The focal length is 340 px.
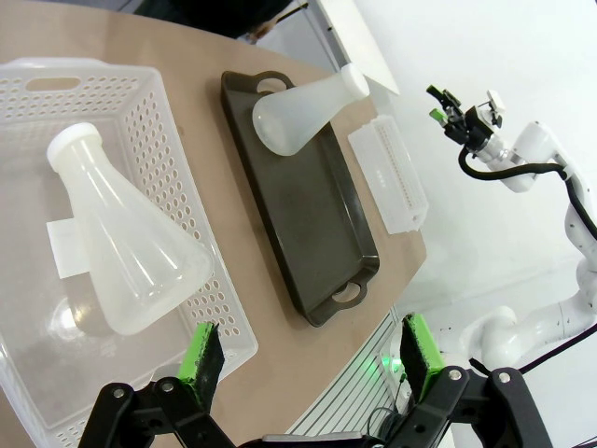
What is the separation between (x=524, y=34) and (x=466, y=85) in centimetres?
41.9

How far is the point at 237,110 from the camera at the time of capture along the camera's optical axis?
1.556ft

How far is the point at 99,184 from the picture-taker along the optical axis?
23.3cm

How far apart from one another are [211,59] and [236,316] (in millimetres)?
387

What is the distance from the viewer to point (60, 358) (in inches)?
8.47

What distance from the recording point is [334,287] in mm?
559

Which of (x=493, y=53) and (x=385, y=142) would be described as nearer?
(x=385, y=142)

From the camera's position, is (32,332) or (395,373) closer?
(32,332)

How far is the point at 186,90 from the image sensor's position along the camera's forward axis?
0.41 metres

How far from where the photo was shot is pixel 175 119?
0.38 m

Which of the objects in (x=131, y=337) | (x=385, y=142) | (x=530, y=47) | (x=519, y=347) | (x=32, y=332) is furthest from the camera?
(x=530, y=47)

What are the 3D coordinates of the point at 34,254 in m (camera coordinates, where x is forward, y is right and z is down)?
(0.221, -0.220, 0.021)

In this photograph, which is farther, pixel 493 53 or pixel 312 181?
pixel 493 53

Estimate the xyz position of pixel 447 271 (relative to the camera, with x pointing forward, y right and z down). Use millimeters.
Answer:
(1661, 789, 223)

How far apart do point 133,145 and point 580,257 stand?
1852 millimetres

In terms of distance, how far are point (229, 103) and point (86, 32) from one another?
0.724 feet

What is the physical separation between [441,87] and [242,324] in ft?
5.12

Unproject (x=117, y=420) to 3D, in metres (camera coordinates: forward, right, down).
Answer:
(0.083, -0.057, 0.060)

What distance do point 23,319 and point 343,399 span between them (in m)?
0.71

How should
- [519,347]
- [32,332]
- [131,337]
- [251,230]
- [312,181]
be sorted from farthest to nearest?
[519,347], [312,181], [251,230], [131,337], [32,332]

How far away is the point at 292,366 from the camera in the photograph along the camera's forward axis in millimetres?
432

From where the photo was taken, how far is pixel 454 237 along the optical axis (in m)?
1.60

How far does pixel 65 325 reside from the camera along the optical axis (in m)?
0.23
